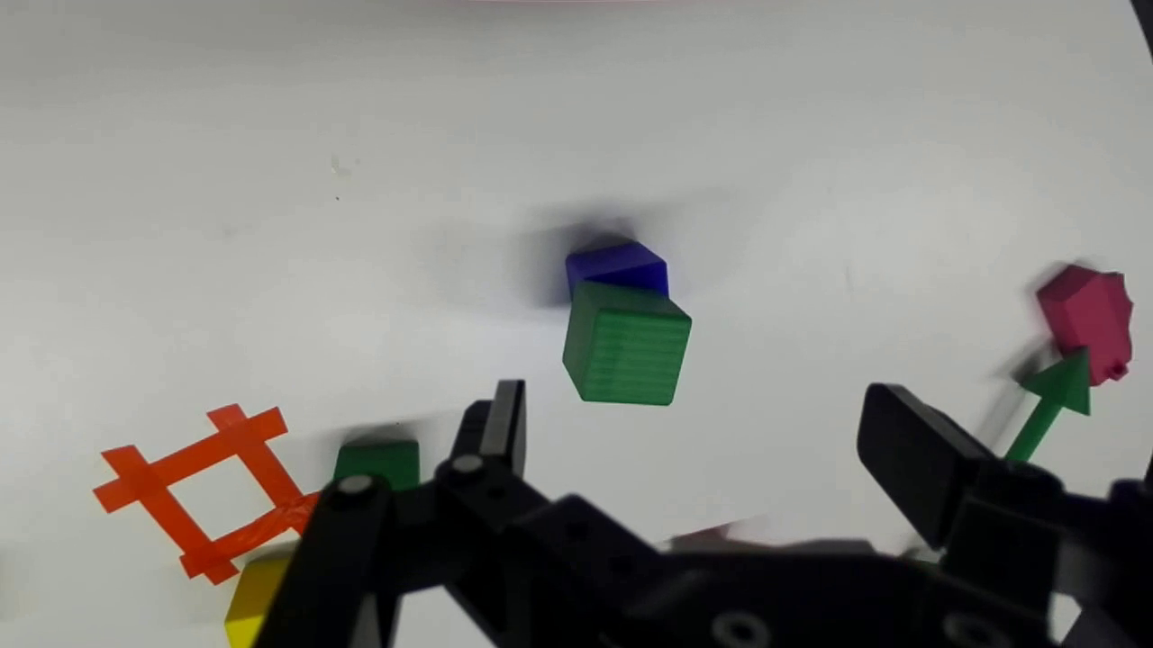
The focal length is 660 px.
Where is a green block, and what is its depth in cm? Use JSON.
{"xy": [626, 340], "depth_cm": 31.4}
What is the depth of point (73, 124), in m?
0.32
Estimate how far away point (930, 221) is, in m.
0.44
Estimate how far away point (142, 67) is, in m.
0.32
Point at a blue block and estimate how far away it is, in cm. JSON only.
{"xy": [626, 266], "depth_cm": 36.0}
